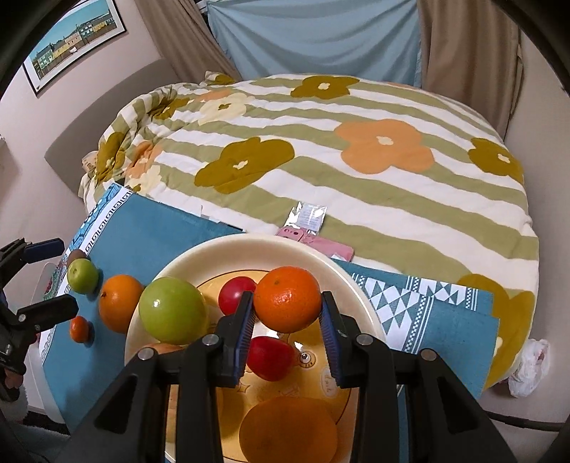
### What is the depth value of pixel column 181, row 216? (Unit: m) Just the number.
0.256

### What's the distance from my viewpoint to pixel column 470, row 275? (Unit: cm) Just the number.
28.5

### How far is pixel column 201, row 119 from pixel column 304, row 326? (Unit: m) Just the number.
1.002

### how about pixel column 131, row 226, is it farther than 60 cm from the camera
Nope

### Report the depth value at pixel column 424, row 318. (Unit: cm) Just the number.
13.1

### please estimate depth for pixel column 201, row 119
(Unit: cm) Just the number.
81.2

